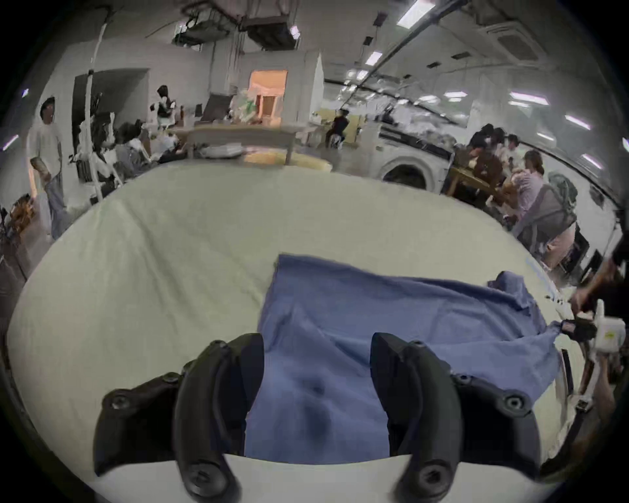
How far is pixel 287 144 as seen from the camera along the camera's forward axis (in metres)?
0.94

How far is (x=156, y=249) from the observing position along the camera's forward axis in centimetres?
24.9

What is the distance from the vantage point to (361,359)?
0.17m

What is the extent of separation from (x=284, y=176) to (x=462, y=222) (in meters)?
0.72

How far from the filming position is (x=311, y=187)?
22.78 inches

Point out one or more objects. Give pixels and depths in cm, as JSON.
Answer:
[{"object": "blue shirt", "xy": [392, 320], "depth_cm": 21.7}]

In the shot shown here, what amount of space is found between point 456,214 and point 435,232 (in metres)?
0.36

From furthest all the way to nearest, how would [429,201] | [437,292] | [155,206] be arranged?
[429,201] > [155,206] > [437,292]

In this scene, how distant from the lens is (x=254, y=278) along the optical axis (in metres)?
0.25

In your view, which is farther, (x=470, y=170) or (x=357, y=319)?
(x=470, y=170)

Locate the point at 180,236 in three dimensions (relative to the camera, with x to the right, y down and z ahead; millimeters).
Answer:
(-248, -29, 286)

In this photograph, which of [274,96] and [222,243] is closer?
[222,243]

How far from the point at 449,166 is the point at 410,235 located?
106.8 centimetres

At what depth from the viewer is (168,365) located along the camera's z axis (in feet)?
0.43

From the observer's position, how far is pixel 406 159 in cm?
101.6

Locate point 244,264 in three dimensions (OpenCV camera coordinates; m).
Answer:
(-0.103, 0.019, 0.263)

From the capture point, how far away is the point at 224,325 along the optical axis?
0.603 feet

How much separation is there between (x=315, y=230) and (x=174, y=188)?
47.5 centimetres
